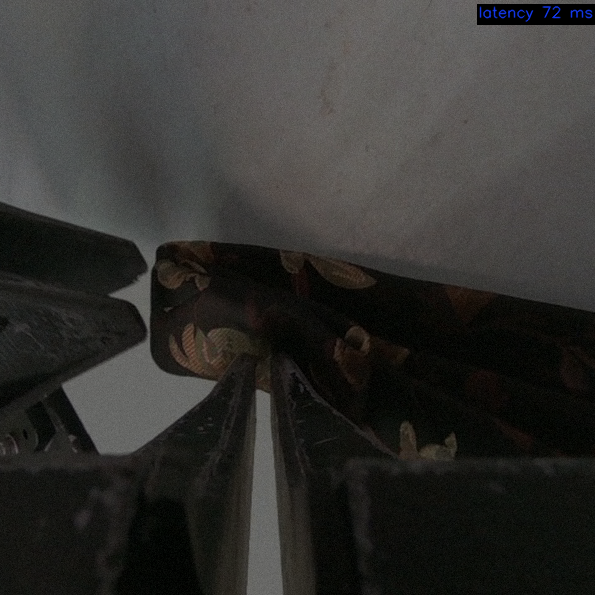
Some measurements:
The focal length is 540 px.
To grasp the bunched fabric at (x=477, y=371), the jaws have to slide right.
